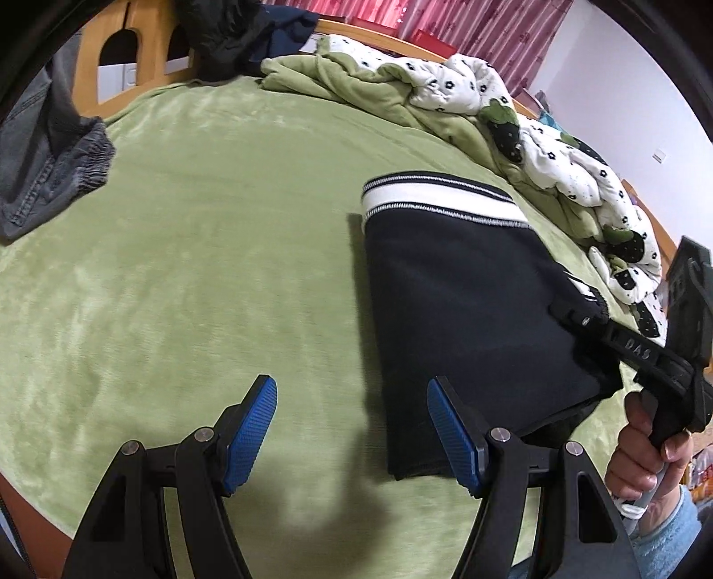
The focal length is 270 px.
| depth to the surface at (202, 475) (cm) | 5.5 |
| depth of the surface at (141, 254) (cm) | 18.3 |
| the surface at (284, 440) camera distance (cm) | 14.9 |
